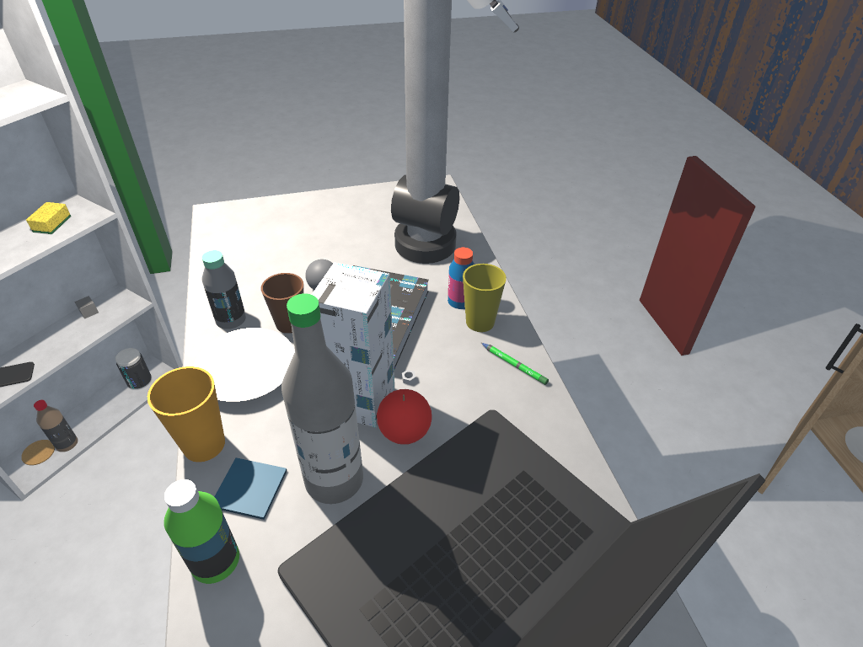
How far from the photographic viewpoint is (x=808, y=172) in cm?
308.7

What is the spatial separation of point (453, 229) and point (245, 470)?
22.88 inches

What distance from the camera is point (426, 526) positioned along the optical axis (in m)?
0.72

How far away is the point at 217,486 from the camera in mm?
765

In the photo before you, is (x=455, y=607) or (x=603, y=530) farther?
(x=603, y=530)

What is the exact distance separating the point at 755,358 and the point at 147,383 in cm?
211.1

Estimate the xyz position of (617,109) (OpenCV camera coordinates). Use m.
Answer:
(1.132, -1.301, 3.648)

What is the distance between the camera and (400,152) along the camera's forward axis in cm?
322.4

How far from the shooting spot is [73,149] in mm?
1517

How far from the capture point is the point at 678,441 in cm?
187.6

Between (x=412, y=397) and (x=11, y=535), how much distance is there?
1.47 m

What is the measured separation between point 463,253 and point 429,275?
0.437 feet

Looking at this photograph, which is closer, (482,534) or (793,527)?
(482,534)

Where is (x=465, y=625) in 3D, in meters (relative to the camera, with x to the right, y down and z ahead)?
(0.036, 0.320, 0.635)

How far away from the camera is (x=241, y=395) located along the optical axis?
858 mm

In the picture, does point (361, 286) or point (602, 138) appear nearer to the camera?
point (361, 286)

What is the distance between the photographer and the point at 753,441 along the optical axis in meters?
1.88
